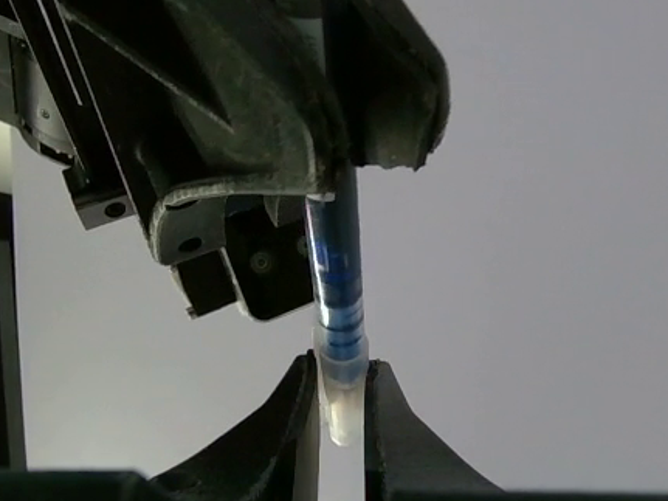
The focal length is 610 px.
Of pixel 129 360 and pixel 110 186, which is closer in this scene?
pixel 110 186

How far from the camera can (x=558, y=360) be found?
0.586 meters

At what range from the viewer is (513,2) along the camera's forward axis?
2.153ft

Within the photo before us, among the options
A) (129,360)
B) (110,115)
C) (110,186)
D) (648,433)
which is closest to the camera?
(110,115)

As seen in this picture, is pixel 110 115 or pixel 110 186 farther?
pixel 110 186

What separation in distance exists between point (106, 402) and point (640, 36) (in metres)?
0.849

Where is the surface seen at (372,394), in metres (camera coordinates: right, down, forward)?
(0.007, 0.028, 0.114)

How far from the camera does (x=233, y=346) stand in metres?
0.807

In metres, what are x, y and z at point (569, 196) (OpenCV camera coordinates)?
(0.237, -0.054, 0.600)

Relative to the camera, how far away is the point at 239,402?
0.791 meters

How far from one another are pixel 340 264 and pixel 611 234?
53.5cm

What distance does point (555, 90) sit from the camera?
2.035 feet

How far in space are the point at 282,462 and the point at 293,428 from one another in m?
0.014

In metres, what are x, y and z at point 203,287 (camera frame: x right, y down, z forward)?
(-0.047, 0.014, 0.221)

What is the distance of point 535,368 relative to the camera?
59.7 cm

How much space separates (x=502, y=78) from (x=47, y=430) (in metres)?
0.875

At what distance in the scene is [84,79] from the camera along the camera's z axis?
140 mm

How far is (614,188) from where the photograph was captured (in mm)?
579

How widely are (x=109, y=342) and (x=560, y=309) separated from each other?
0.669 m

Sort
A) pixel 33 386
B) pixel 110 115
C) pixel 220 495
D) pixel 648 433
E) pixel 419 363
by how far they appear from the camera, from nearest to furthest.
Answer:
pixel 220 495 → pixel 110 115 → pixel 648 433 → pixel 419 363 → pixel 33 386

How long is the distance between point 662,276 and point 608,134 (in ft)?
0.489

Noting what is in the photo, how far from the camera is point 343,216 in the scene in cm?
10.4

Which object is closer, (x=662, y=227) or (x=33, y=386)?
(x=662, y=227)
